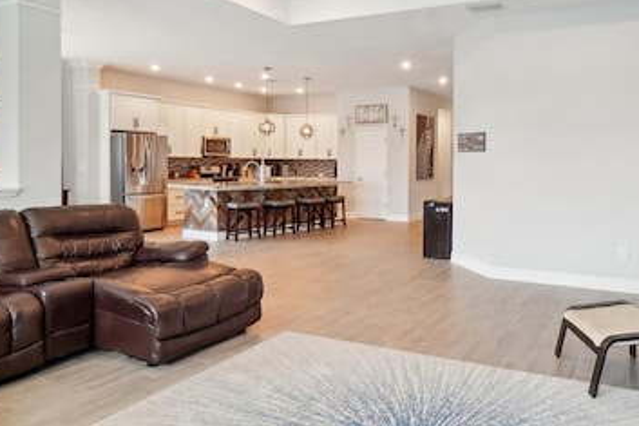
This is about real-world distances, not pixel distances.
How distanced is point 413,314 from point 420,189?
23.1ft

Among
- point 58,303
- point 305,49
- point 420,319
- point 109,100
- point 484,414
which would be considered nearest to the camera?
point 484,414

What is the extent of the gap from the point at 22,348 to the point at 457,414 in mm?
2413

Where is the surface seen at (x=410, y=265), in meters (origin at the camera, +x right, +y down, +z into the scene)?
(1.13, 0.63, 6.10)

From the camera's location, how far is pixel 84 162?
959cm

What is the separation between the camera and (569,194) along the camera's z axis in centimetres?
483

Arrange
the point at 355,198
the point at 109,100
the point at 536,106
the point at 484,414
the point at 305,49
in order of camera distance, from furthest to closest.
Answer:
the point at 355,198, the point at 109,100, the point at 305,49, the point at 536,106, the point at 484,414

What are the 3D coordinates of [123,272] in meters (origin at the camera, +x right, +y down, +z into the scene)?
(-1.34, 0.41, 3.93)

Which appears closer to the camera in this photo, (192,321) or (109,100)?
(192,321)

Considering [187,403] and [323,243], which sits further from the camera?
[323,243]

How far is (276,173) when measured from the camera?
12664 millimetres

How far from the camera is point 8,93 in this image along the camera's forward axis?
4.45 m

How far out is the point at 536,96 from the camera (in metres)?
4.96

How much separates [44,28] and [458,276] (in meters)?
4.43

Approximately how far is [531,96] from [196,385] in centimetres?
411

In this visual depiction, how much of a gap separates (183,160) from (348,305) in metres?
7.42

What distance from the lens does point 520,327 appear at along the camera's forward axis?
3.71 metres

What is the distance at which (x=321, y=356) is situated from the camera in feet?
10.9

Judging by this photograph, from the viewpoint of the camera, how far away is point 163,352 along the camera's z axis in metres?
3.27

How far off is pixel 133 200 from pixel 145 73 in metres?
2.64

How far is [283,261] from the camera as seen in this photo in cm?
652

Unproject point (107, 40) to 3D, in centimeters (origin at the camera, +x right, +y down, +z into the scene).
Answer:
(-287, -243, 765)

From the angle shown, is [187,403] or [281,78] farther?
[281,78]
